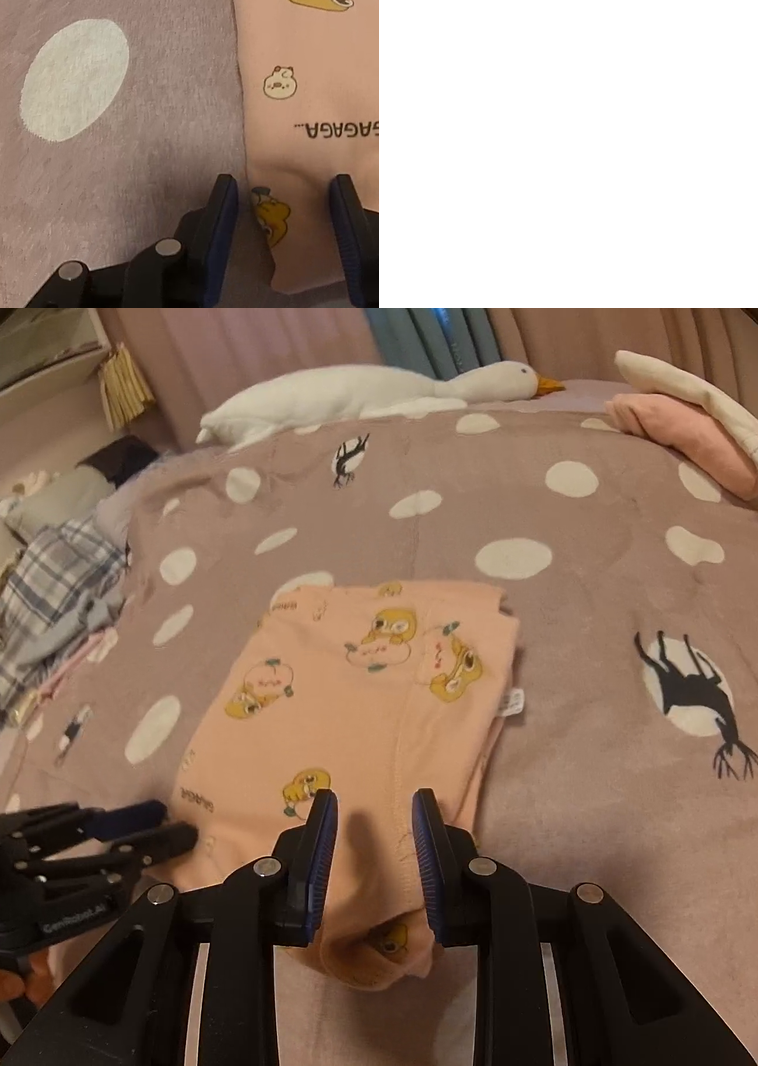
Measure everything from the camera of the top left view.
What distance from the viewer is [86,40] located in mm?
167

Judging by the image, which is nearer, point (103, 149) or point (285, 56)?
point (285, 56)

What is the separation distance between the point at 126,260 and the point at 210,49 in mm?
100

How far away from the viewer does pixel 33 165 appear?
0.147 meters

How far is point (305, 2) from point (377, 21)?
0.034 metres

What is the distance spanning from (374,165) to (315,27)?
6.2 cm

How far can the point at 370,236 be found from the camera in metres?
0.076

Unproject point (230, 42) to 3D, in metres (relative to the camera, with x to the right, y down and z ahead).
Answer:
(0.018, -0.052, 0.150)

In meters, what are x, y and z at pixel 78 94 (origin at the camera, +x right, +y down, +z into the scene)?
(-0.056, -0.027, 0.156)

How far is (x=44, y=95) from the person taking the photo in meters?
0.160

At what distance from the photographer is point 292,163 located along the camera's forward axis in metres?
0.113

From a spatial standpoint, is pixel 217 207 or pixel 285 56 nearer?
pixel 217 207

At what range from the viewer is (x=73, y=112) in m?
0.152

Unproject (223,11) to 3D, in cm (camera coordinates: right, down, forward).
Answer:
(1.5, -7.2, 15.8)

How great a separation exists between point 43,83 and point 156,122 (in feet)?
0.234

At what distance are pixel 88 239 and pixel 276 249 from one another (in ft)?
0.239

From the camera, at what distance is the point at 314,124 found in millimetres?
112

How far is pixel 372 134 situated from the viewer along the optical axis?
0.106 m

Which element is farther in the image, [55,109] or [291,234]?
[55,109]

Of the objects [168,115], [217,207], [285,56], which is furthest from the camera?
[168,115]

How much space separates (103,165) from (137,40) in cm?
6.5

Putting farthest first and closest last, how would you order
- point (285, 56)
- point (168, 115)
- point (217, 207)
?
point (168, 115) → point (285, 56) → point (217, 207)

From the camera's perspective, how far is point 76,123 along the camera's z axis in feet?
0.492
